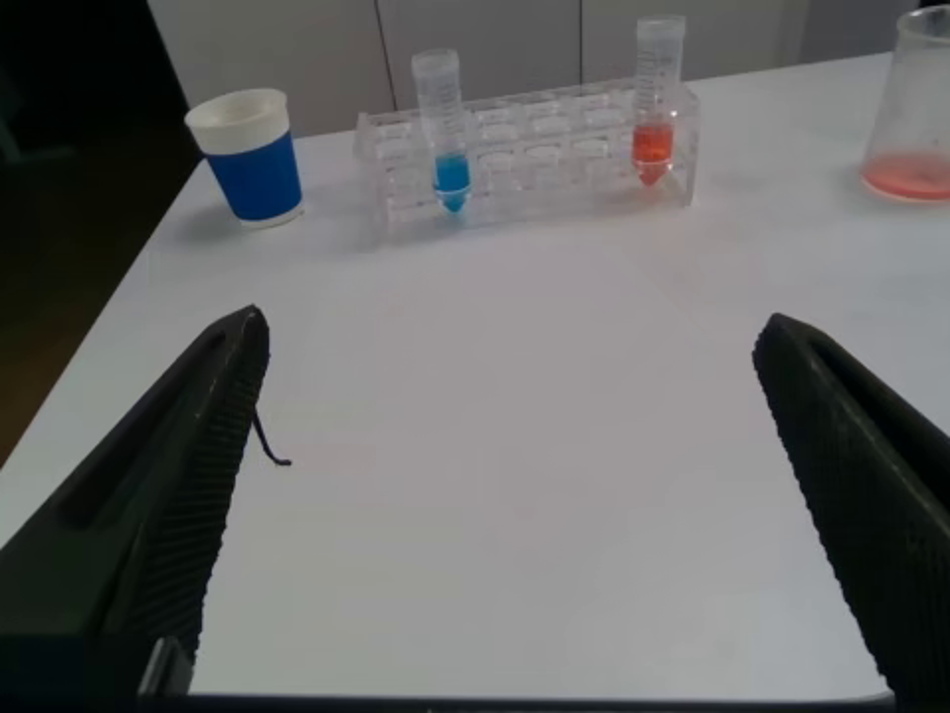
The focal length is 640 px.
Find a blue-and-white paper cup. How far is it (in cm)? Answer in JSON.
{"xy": [240, 129], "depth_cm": 46.7}
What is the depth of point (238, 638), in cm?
26.3
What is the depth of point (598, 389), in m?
0.339
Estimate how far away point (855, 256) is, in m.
0.394
